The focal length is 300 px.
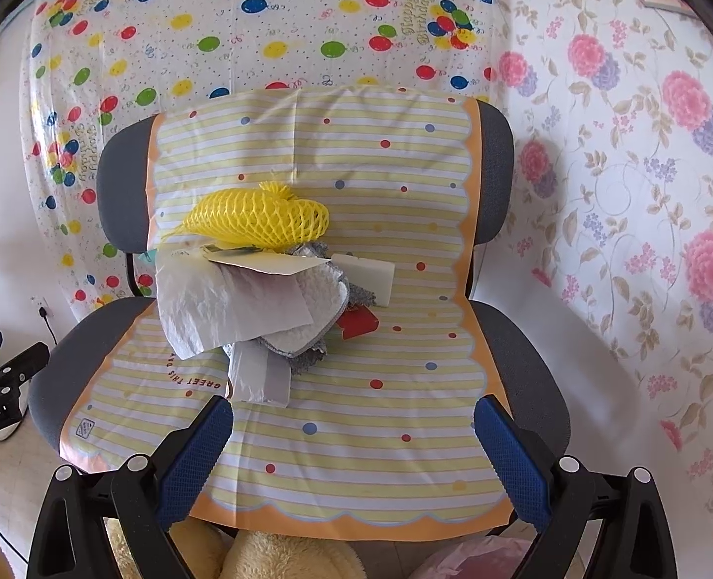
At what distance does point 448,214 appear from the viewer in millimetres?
477

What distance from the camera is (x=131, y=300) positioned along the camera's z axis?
1.676ft

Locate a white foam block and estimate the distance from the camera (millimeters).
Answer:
(366, 277), 476 millimeters

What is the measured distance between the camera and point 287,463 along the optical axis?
25.8cm

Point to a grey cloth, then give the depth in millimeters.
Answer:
(309, 334), 333 millimeters

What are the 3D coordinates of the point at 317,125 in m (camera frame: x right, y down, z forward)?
(-0.061, -0.262, 0.431)

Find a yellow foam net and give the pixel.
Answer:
[260,218]

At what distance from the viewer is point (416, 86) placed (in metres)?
0.601

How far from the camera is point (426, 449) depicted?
10.90 inches

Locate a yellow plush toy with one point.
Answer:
[270, 576]

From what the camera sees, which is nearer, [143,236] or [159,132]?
[159,132]

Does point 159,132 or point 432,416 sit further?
point 159,132

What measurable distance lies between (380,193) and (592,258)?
465 mm

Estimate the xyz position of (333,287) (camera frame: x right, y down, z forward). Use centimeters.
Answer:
(-2.9, -0.2, 37.2)

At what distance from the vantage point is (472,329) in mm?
437

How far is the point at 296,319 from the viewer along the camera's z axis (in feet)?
1.100

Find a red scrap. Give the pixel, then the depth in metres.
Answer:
(359, 322), 0.393 metres

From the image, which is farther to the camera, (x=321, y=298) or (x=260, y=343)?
(x=321, y=298)

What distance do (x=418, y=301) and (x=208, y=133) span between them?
18.11 inches

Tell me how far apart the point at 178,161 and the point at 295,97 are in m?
0.227

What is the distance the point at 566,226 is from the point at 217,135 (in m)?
0.723

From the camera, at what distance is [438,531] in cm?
22.3
